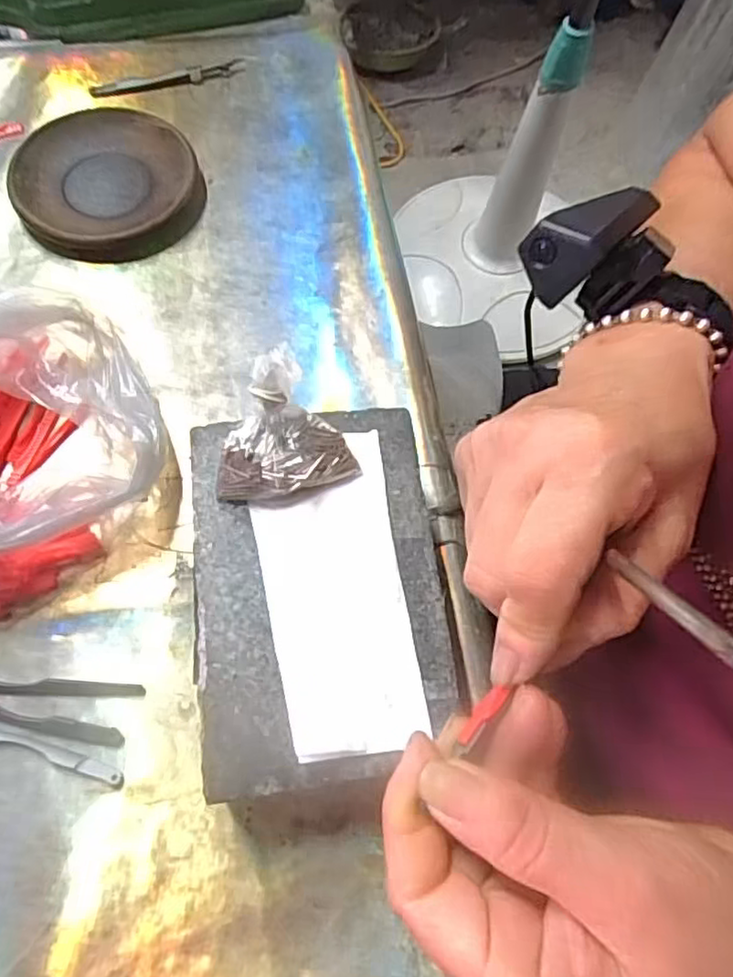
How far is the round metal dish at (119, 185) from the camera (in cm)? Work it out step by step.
Opposite edges: (6, 184), (206, 184)
Actual size ≈ 12.6 cm
Size in the image = 206 − 6 = 200 px
Focal length ≈ 640 px
Depth = focal length × actual size ÷ size in the image = 640 × 12.6 ÷ 200 = 40.3 cm
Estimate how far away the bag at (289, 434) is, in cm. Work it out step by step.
Opposite edges: (282, 348), (282, 501)
Actual size ≈ 6.2 cm
Size in the image = 501 − 348 = 153 px
Depth = focal length × actual size ÷ size in the image = 640 × 6.2 ÷ 153 = 25.9 cm
